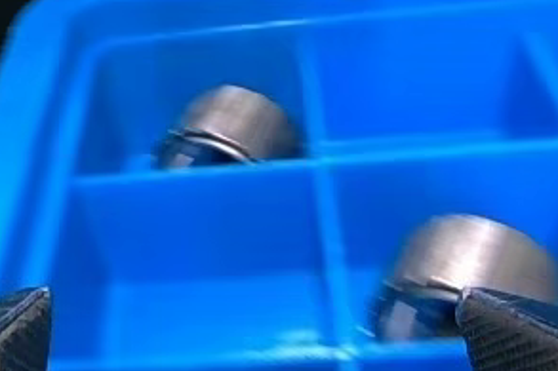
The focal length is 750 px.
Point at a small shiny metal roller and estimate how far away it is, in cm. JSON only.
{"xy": [233, 122], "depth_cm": 16.7}
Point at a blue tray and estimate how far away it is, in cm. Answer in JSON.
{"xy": [221, 253], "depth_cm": 16.5}
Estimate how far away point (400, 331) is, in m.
0.140
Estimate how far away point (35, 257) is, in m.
0.142
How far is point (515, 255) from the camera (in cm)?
13.0
